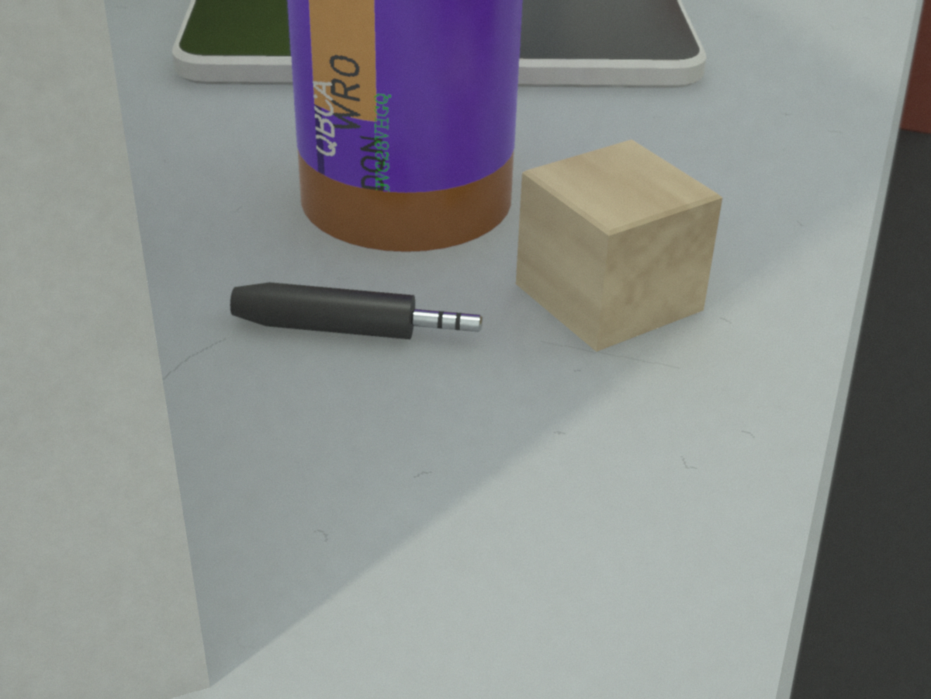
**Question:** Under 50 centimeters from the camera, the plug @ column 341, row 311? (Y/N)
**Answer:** Y

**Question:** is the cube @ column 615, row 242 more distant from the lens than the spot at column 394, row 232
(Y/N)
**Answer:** N

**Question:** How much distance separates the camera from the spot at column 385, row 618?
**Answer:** roughly 19 centimeters

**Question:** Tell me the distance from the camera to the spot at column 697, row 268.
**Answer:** roughly 25 centimeters

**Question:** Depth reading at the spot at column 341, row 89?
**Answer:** roughly 25 centimeters

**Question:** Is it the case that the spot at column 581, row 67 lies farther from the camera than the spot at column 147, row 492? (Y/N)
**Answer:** Y

